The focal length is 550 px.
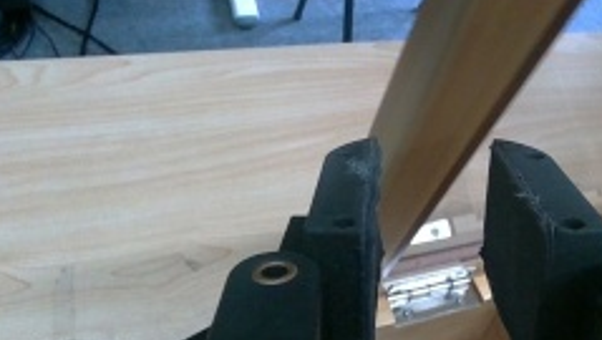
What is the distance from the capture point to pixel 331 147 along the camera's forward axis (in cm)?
38.2

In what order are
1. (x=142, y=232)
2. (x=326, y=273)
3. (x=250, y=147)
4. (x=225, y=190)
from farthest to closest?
(x=250, y=147)
(x=225, y=190)
(x=142, y=232)
(x=326, y=273)

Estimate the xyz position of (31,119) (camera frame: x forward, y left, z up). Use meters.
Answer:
(0.383, 0.172, 0.033)

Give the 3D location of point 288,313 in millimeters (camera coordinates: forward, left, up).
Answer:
(63, 1, -16)

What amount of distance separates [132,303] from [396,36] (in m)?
1.421

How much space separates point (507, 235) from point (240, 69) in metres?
0.371

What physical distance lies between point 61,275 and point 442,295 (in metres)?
0.198

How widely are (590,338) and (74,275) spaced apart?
0.920 feet

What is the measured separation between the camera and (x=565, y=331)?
7.3 cm

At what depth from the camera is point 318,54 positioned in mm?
462

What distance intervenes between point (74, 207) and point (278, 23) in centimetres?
136.0

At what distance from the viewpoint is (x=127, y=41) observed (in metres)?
1.505

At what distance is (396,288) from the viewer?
0.717ft

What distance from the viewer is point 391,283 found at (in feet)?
0.717

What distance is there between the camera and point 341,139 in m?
0.388

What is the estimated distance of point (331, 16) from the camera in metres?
1.656

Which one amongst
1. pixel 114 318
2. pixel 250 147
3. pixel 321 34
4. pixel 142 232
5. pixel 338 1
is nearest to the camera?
pixel 114 318

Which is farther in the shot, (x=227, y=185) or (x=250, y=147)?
(x=250, y=147)

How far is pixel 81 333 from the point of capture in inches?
11.01

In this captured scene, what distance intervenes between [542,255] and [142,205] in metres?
0.294

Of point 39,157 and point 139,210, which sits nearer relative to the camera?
point 139,210

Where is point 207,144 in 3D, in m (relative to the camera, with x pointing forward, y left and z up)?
(0.376, 0.060, 0.017)

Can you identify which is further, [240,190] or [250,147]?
[250,147]
